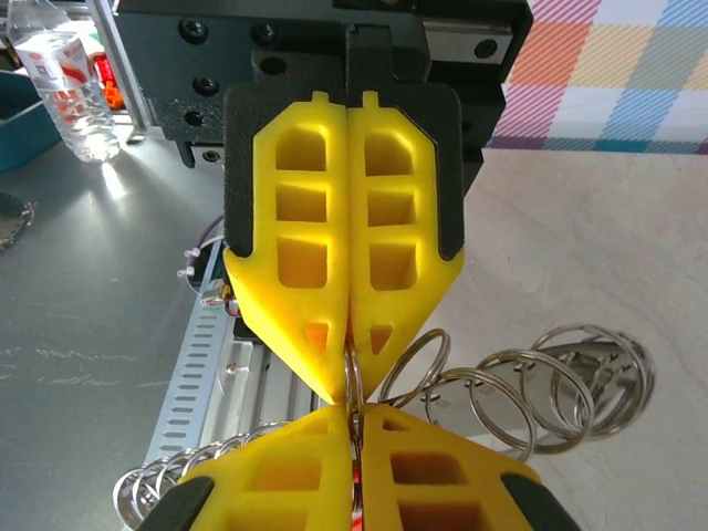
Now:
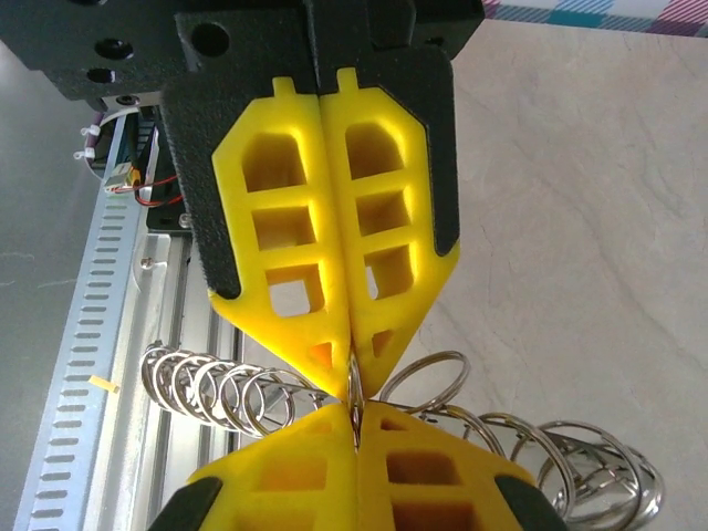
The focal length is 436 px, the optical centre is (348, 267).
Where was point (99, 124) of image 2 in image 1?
[199, 247]
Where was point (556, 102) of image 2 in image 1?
[612, 218]
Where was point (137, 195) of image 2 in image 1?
[227, 306]
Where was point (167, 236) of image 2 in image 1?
[250, 343]
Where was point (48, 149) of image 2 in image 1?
[157, 268]
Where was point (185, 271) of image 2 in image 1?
[264, 375]
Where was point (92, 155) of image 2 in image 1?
[192, 273]
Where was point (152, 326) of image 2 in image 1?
[232, 428]
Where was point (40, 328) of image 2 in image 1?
[135, 425]
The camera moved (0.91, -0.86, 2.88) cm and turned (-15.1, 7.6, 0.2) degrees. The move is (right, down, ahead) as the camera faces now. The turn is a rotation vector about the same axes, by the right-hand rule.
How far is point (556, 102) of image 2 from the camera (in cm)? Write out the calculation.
In image 1: (612, 218)
Lens distortion: small
Corrected for the turn = (612, 218) rotated by (15.1, -7.6, -0.2) degrees = (552, 102)
Disparity in x = 552 - 556 = -4 px, too small to triangulate
Estimated depth ≈ 53.5 cm
